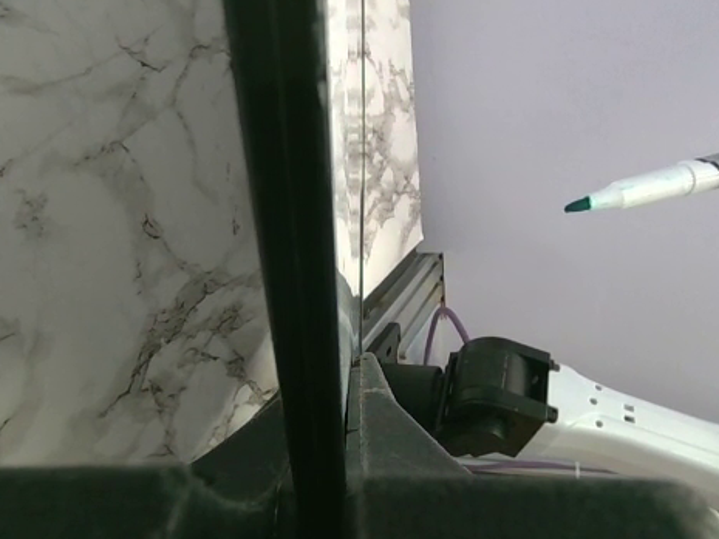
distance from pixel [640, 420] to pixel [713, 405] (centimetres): 35.9
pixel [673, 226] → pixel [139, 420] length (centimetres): 63.1
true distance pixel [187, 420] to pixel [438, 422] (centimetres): 23.4
